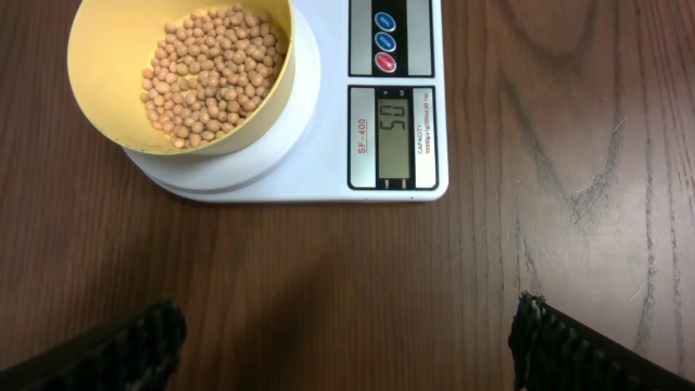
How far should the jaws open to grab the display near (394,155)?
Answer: 18 millimetres
